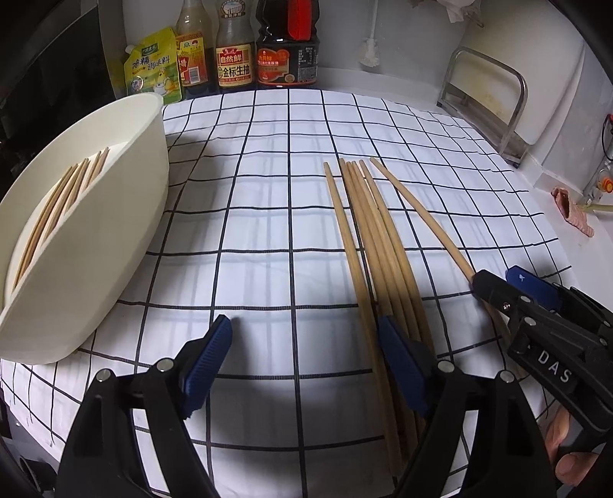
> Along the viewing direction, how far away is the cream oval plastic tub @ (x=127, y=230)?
Close to 10.3 cm.
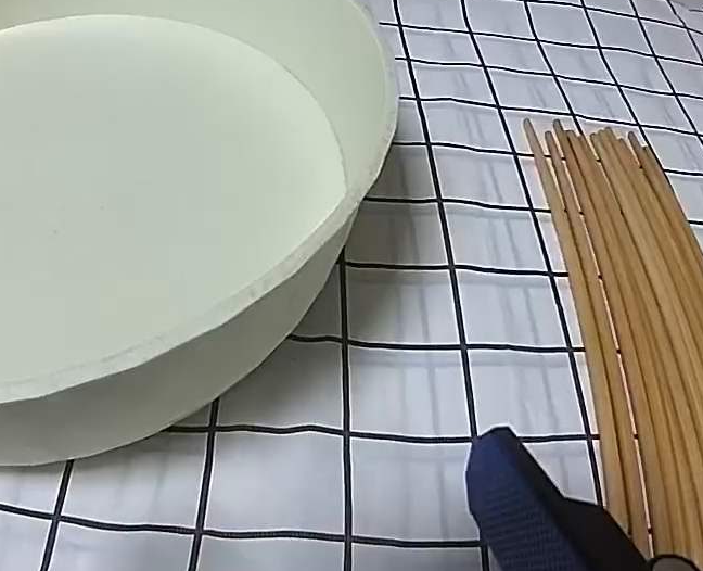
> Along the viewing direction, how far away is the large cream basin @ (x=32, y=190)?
Close to 24.4 cm.
